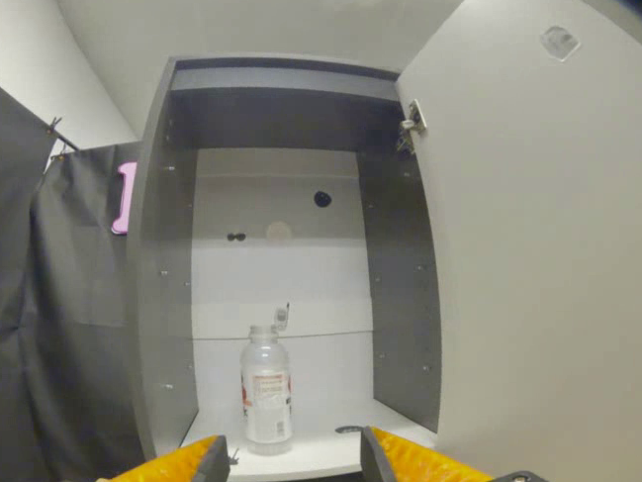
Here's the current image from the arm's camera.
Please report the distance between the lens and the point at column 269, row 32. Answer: It's roughly 1.88 m from the lens.
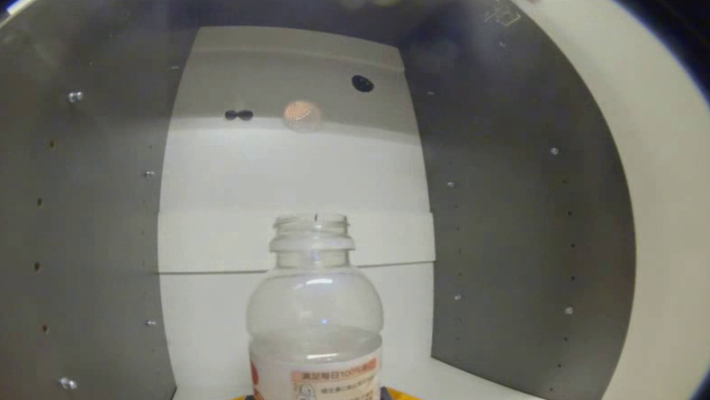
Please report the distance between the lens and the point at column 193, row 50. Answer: It's roughly 0.36 m from the lens.
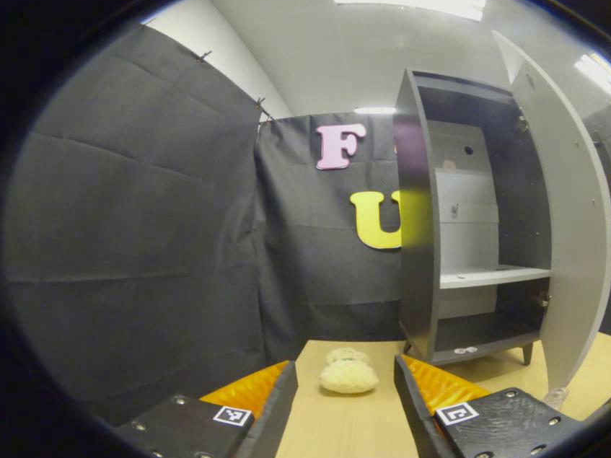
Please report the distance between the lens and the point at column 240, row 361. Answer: It's roughly 0.88 m from the lens.
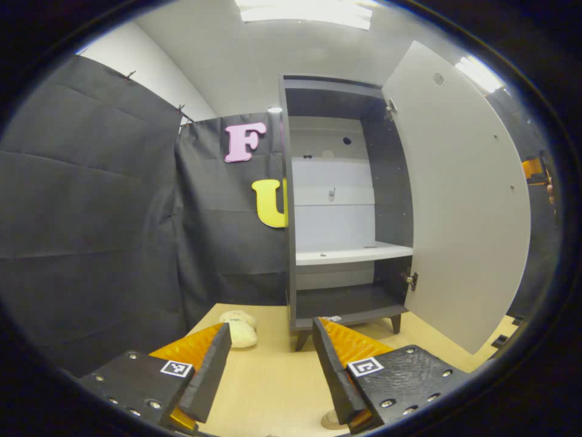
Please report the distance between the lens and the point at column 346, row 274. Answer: It's roughly 0.78 m from the lens.
